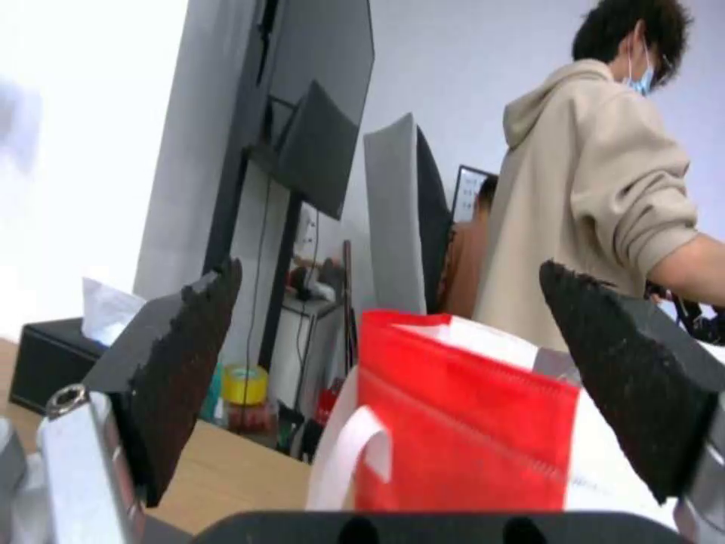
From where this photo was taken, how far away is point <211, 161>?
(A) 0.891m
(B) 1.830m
A
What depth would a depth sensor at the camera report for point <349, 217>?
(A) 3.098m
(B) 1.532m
A
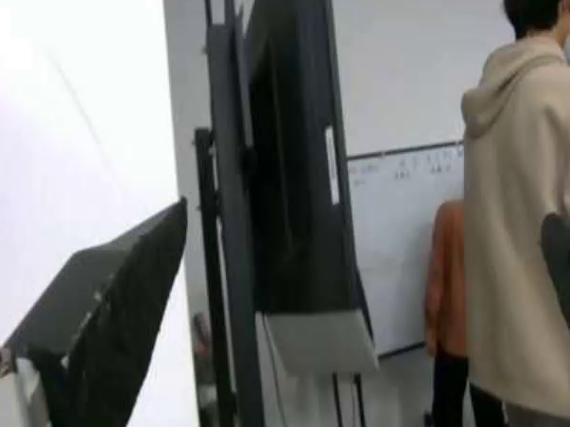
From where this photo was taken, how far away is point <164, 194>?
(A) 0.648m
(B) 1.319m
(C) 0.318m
A
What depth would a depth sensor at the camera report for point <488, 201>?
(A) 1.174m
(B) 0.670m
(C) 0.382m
A
